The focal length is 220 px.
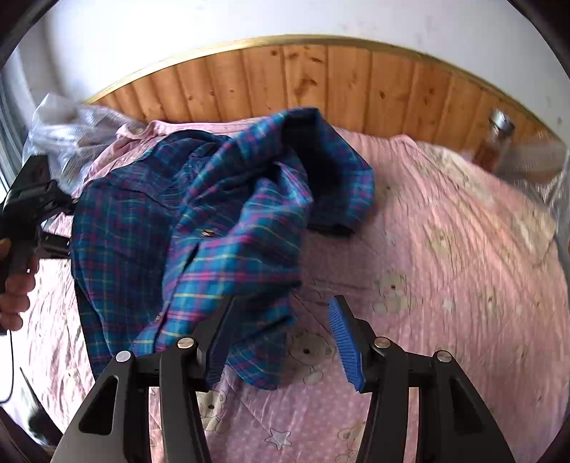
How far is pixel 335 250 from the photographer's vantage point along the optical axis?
27.8cm

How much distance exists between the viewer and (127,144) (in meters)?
0.53

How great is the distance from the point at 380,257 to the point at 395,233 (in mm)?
49

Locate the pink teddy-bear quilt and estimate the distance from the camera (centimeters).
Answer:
(447, 250), 25.8 centimeters

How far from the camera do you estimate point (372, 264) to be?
0.854 feet

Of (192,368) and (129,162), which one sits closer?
(192,368)

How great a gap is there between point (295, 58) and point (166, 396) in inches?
19.12

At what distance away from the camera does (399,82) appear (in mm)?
316

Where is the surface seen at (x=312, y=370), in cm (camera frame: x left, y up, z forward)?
(-2.9, -14.2, 19.3)

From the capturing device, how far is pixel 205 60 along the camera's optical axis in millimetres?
350

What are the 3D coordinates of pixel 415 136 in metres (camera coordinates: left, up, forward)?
(-0.290, 0.215, 0.400)

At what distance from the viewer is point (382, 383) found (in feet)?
0.17

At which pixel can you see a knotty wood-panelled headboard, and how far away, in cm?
(321, 81), 36.5 cm

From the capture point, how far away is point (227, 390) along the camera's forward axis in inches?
7.15

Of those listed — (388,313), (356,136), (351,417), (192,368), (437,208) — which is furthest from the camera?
(356,136)

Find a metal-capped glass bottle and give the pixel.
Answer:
(496, 142)

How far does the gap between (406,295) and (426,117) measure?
377 mm

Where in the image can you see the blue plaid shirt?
(199, 228)

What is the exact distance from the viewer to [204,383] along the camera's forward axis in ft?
0.19

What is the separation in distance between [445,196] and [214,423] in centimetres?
47.5

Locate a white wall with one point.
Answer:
[213,19]

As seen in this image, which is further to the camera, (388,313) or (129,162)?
(129,162)
